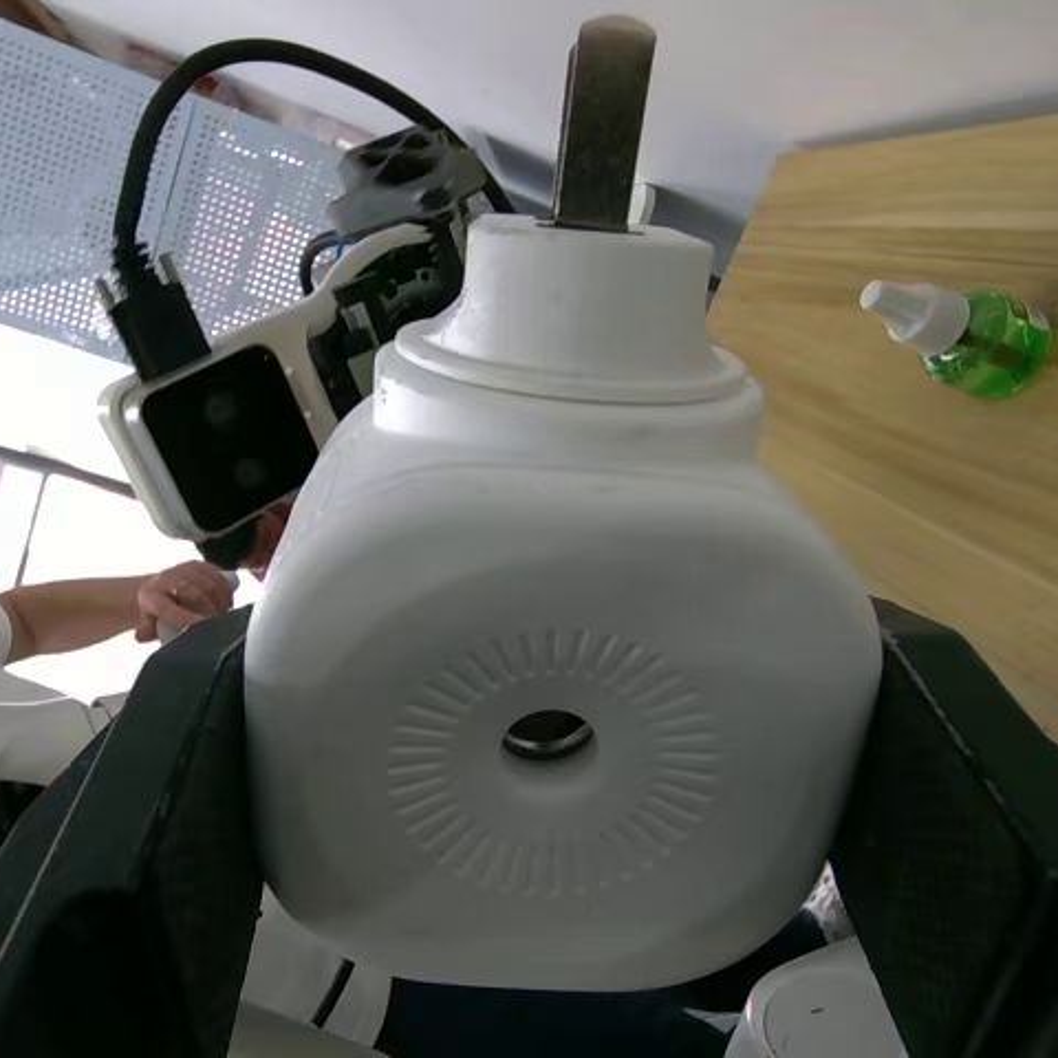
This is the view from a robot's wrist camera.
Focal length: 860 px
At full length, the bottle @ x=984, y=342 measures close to 8.1 centimeters.
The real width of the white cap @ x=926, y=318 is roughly 2.6 centimeters.
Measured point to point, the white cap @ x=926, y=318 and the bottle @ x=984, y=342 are 2.7 centimeters apart.
